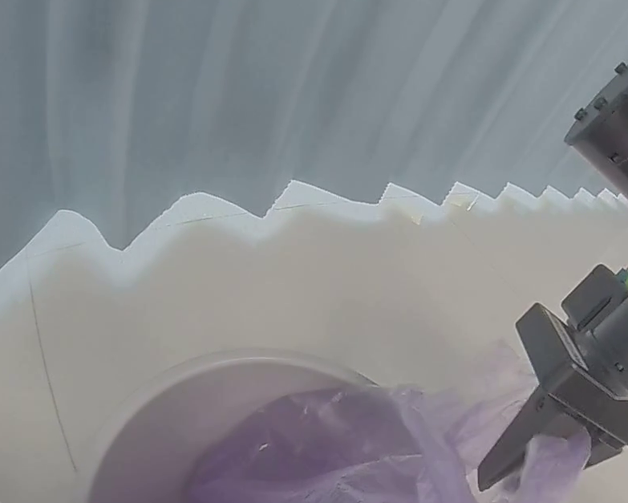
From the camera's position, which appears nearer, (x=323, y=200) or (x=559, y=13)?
(x=559, y=13)

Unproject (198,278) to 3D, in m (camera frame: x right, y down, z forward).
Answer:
(-0.170, 0.036, 0.641)

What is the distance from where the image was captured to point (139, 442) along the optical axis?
0.25 meters

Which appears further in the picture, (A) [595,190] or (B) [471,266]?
(A) [595,190]

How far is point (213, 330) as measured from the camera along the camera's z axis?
0.58 meters

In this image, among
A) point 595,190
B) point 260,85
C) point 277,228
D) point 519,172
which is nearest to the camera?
point 260,85

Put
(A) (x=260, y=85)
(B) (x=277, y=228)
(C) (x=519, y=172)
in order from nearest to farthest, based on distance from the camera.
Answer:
(A) (x=260, y=85), (B) (x=277, y=228), (C) (x=519, y=172)

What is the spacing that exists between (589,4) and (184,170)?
0.74 metres

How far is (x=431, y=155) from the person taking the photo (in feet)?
2.73

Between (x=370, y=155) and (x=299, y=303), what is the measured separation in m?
0.30

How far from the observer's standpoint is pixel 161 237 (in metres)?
0.68

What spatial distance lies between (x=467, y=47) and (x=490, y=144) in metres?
0.28

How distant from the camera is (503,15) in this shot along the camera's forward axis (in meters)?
0.62

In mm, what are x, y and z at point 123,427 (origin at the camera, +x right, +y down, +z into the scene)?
(-115, 92, 231)

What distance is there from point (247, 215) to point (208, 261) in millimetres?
125

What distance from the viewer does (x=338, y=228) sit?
2.641 feet

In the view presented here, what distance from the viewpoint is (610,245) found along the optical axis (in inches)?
43.89

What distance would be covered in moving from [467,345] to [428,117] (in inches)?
16.62

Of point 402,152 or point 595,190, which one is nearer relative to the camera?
point 402,152

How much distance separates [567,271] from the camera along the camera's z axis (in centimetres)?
92.2

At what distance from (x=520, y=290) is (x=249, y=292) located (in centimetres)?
55.5

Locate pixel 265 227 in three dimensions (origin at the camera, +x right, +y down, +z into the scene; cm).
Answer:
(-8.3, -4.2, 75.9)

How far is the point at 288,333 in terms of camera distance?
23.88 inches
